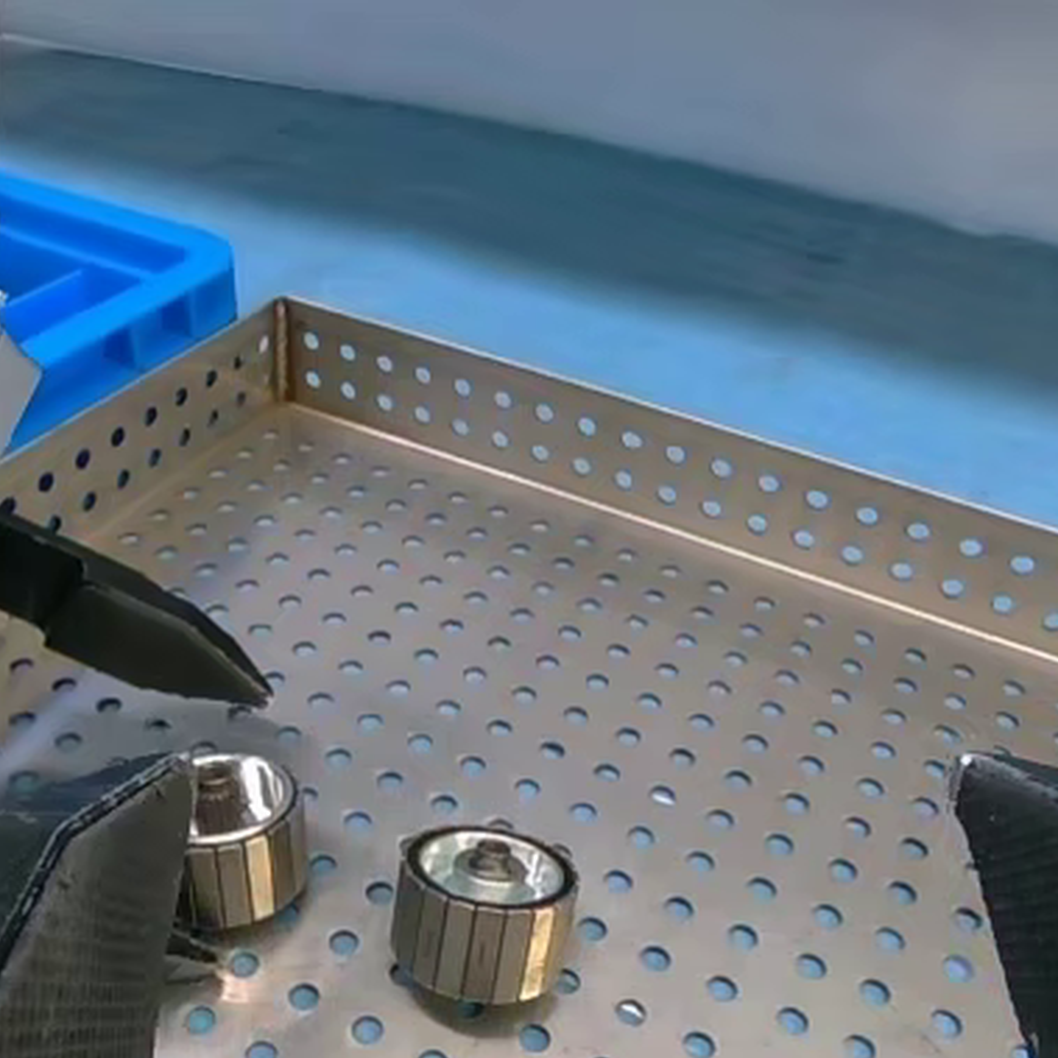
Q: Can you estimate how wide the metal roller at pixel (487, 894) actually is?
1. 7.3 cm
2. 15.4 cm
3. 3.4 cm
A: 3
